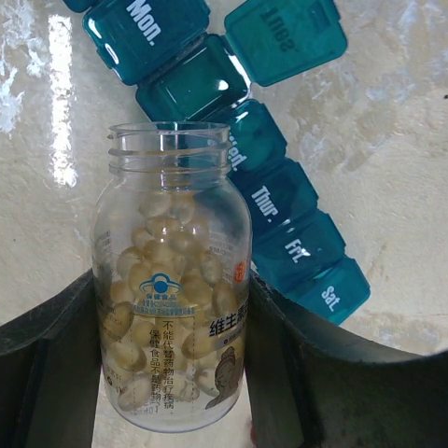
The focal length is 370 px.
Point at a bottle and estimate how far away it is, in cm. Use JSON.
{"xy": [171, 229], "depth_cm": 9.8}
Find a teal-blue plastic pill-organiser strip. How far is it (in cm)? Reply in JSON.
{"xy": [193, 75], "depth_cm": 13.8}
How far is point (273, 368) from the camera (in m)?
0.094
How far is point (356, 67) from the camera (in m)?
0.158
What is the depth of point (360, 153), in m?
0.174
